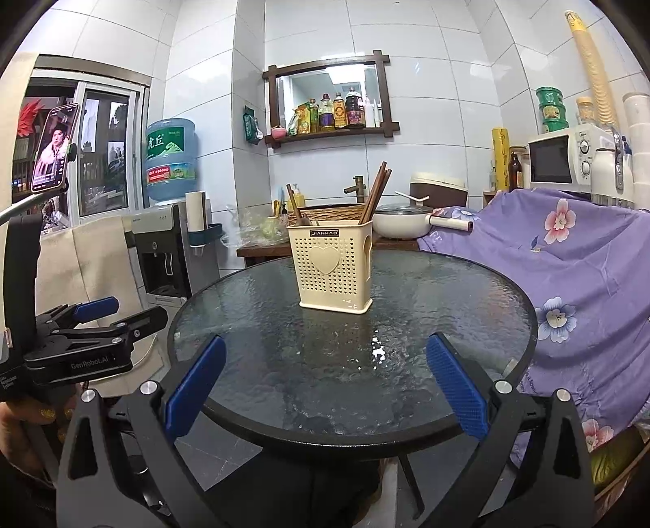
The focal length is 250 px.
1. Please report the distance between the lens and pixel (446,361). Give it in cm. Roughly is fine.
~9 cm
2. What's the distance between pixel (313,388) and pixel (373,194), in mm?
~339 mm
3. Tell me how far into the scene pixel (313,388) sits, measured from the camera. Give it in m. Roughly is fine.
~0.26 m
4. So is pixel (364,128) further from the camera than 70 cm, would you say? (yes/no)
yes
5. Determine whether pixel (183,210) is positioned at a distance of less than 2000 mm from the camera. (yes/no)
yes
